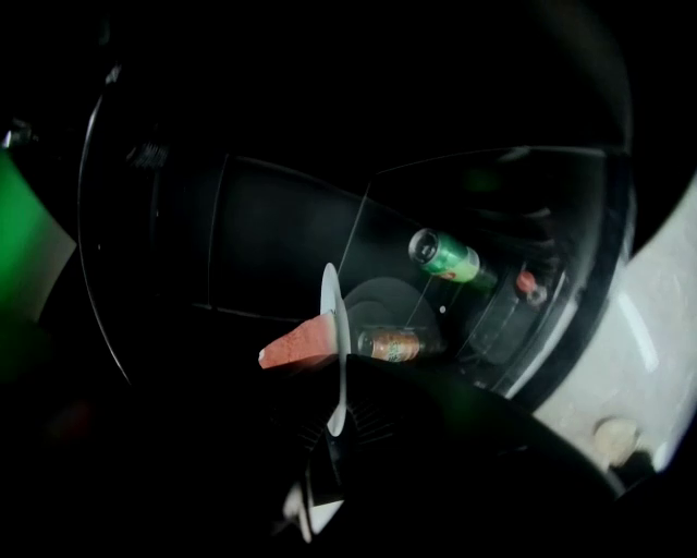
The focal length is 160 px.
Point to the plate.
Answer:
(340, 315)

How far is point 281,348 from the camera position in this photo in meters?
0.13

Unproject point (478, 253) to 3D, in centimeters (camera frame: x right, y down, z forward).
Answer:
(22.0, -4.0, 23.4)

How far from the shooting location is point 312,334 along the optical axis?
0.14 metres

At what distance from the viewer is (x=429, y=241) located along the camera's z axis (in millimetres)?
209

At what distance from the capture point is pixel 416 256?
0.741ft

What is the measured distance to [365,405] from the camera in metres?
0.08

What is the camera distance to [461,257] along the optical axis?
8.32 inches

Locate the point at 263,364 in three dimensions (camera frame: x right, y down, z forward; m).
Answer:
(-0.074, 0.076, 0.125)

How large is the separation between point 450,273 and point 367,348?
187mm

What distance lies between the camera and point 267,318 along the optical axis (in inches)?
11.79

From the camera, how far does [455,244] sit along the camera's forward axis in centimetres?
20.8
